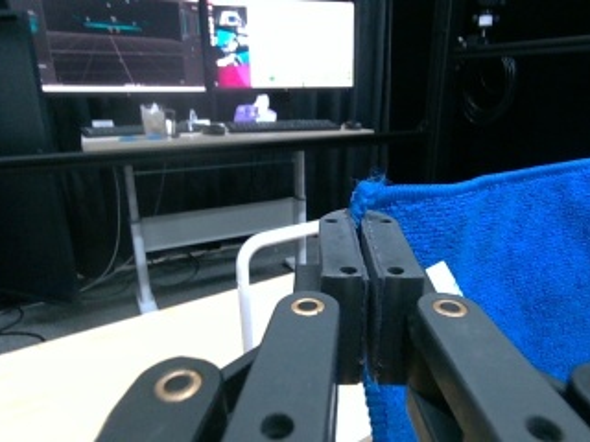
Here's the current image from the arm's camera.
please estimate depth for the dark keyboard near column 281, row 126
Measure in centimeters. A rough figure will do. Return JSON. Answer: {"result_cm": 154}
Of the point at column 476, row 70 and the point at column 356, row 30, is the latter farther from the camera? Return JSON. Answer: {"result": true}
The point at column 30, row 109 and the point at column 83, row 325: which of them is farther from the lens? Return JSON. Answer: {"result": "point at column 83, row 325"}
